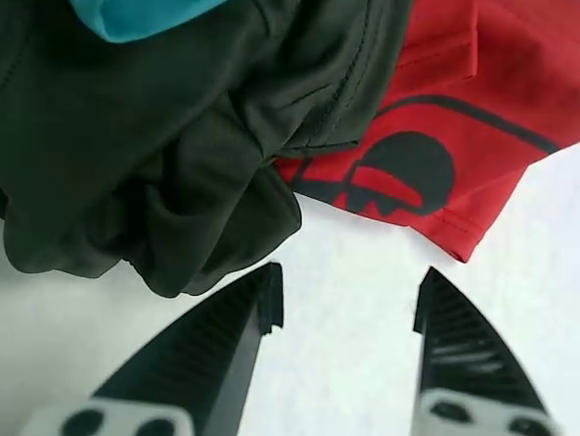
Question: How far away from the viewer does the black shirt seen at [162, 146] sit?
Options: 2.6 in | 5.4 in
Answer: 5.4 in

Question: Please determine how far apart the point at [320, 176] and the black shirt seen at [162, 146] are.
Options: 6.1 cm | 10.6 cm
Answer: 6.1 cm

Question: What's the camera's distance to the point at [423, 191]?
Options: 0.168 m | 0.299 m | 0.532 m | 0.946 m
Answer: 0.168 m

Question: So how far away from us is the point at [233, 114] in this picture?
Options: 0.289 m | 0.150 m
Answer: 0.150 m

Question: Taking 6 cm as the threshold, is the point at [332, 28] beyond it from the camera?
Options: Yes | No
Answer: Yes

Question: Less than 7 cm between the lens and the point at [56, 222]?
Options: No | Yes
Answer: No

